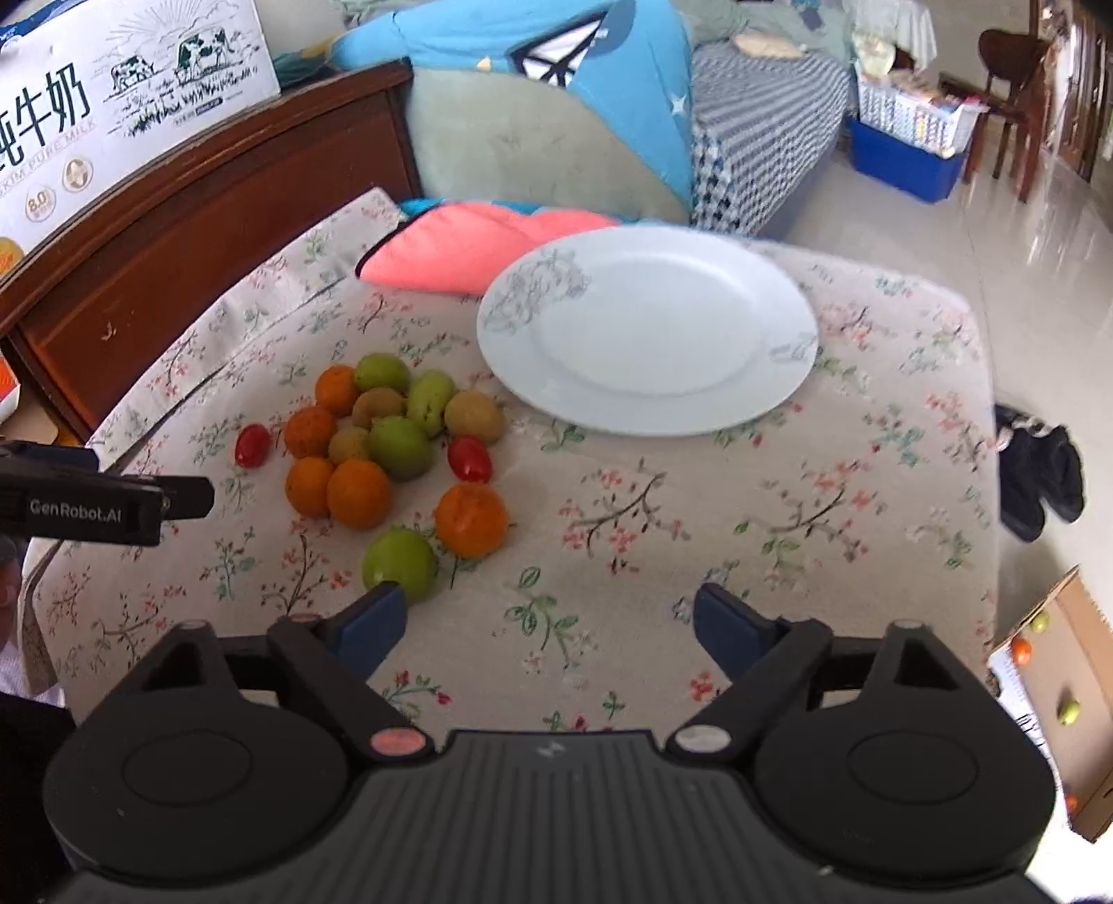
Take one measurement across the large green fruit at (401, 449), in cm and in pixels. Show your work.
Real size ~ 3.5 cm
Opposite edges: (374, 422), (425, 472)
Size in pixels = sqrt((425 - 374)**2 + (472 - 422)**2) = 71 px
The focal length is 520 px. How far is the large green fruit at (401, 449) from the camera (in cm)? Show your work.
Depth = focal length * real size / size in pixels = 520 * 3.5 / 71 = 25.6 cm
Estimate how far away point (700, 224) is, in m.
0.496
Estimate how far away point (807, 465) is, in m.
0.232
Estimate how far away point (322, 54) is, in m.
0.456
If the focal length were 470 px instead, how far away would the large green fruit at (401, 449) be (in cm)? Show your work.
Depth = focal length * real size / size in pixels = 470 * 3.5 / 71 = 23.2 cm
